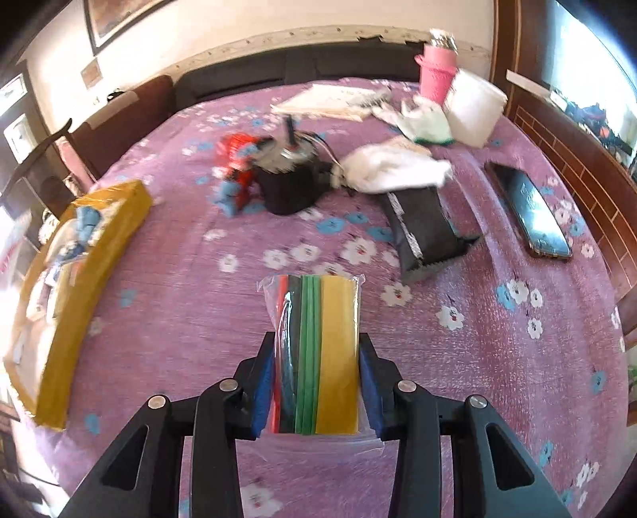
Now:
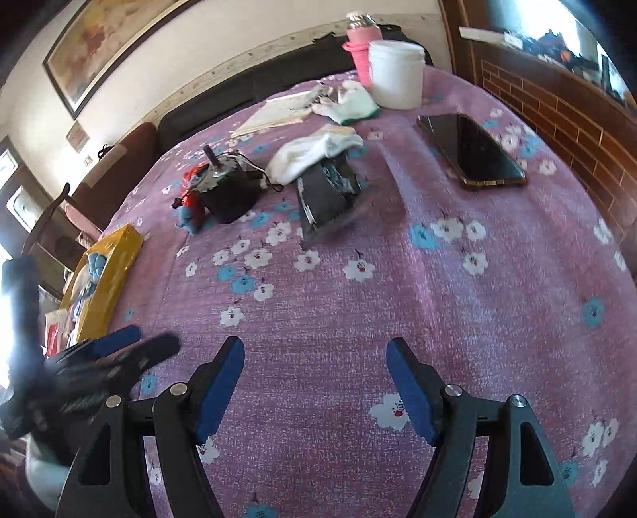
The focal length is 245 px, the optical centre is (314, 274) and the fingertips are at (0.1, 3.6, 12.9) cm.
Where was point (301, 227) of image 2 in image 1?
[392, 254]
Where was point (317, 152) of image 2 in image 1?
[428, 176]
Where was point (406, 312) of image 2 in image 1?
[487, 368]
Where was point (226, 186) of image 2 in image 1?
[300, 172]
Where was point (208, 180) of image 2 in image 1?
[276, 158]
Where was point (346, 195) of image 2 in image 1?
[465, 240]
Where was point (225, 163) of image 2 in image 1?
[300, 144]
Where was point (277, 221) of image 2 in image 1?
[355, 235]
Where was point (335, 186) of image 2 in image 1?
[450, 225]
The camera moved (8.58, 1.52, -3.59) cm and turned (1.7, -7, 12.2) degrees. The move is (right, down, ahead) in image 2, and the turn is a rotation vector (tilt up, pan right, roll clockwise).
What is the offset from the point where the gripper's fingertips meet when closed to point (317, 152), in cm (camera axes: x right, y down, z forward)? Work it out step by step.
In image 1: (428, 176)
Lens distortion: too large to triangulate
Depth ≈ 18.4 cm
Right of the camera ≈ 0.2 cm
Down from the camera ≈ -10.0 cm
Offset = (right, down, depth) − fingertips = (0.2, -10.0, 18.4) − (0.1, 3.6, 12.9) = (0.1, -13.6, 5.5) cm
If I closed now, would that point be between the fingertips? no
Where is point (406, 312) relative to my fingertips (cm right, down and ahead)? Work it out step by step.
In image 1: (487, 368)
Lens distortion: too large to triangulate
Depth ≈ 14.5 cm
Right of the camera ≈ 5.8 cm
Down from the camera ≈ 2.4 cm
Offset = (right, down, depth) − fingertips = (5.8, 2.4, 14.5) − (0.1, 3.6, 12.9) = (5.7, -1.2, 1.6) cm
If I closed now, would that point be between the fingertips? no
